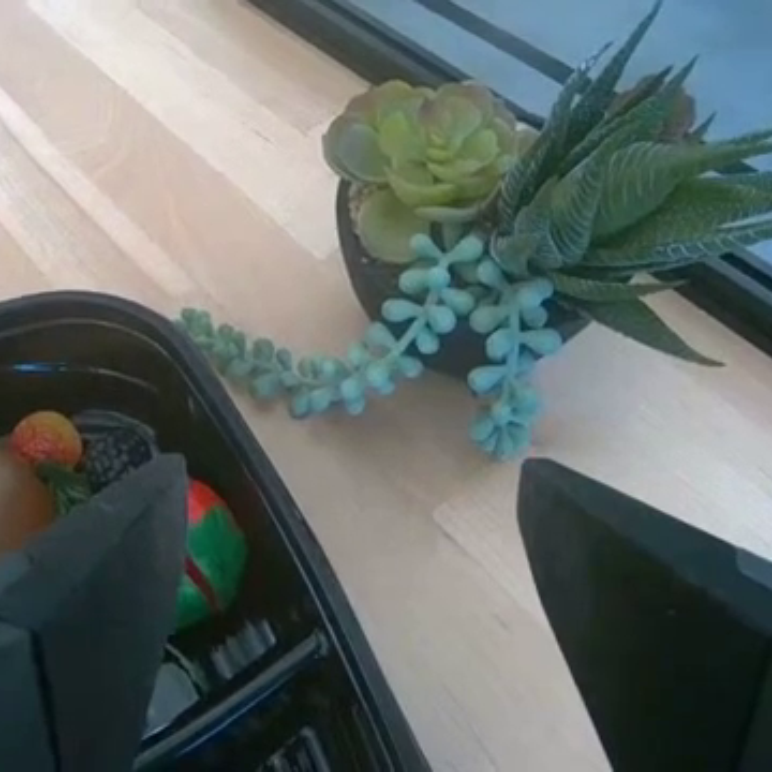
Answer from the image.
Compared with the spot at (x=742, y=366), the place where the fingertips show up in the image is lower.
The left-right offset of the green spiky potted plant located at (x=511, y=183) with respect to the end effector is 5.1 cm to the right.
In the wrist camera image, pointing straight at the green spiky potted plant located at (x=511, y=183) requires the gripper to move up.
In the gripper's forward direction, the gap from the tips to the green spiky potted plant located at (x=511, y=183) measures 11.1 cm.
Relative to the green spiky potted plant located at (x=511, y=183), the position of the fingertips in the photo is lower.
